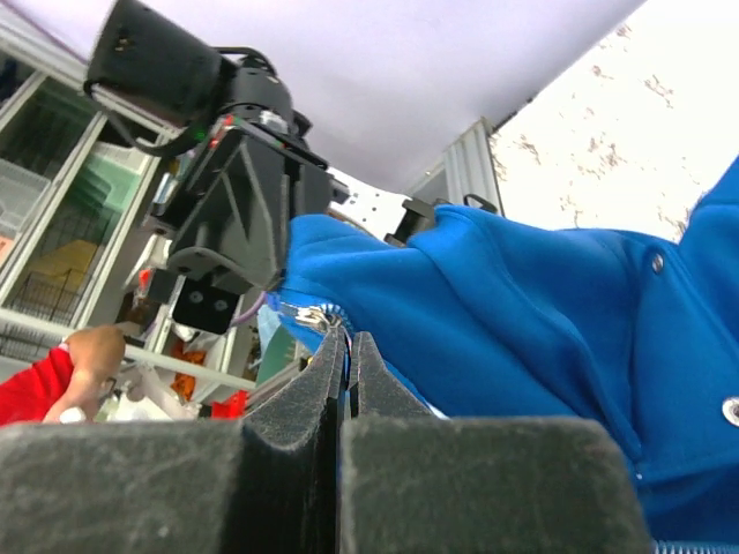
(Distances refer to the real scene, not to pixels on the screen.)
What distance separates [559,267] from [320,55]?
22.74 inches

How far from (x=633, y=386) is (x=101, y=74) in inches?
14.00

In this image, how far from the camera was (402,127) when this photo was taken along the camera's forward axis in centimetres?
78.7

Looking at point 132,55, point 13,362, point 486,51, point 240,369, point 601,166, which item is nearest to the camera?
point 132,55

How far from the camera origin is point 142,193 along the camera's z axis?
7.661 feet

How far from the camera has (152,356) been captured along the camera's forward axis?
2.012 metres

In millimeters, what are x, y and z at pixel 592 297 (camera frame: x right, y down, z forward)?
(130, 10, 265)

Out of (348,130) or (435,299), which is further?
(348,130)

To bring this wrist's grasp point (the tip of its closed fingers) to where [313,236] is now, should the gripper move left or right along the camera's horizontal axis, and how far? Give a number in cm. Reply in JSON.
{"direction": "left", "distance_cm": 1.9}

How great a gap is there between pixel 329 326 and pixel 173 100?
18.9cm

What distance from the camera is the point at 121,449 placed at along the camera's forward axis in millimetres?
32

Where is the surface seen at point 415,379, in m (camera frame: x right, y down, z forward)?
(0.017, 0.040, 0.184)

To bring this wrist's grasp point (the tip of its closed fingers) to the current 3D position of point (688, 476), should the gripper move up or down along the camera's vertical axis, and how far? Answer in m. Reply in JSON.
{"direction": "down", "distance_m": 0.084}

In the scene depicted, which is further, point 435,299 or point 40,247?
point 40,247

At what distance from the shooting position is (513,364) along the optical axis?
20.4 cm

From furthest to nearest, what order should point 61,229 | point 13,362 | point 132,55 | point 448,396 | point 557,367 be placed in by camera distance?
point 61,229 > point 13,362 > point 132,55 > point 557,367 > point 448,396

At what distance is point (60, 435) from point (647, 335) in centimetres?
31.4

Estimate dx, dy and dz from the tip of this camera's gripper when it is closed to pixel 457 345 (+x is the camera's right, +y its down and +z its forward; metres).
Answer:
(0.042, 0.008, 0.042)

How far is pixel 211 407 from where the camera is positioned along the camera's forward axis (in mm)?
1109

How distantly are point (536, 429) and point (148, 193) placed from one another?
2.671m

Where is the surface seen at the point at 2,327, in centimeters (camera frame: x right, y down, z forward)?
(-154.4, 19.6, 186.3)

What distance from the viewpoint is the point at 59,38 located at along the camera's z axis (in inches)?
25.84

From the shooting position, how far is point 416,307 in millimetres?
189

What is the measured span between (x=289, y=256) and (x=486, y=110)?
0.670m

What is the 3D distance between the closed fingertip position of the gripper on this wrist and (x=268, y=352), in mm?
1407

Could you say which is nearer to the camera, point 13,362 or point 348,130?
point 348,130

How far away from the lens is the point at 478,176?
2.346 feet
